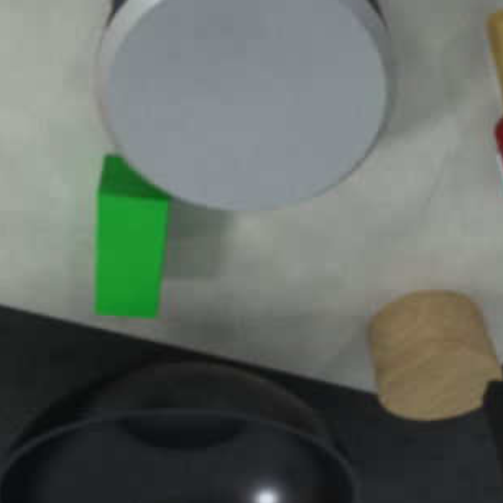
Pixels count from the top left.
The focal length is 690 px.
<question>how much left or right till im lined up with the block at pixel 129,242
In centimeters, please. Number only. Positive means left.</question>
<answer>3.5</answer>
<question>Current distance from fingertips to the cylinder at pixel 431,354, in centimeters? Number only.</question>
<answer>19.0</answer>
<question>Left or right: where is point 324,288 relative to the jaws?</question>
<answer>right</answer>
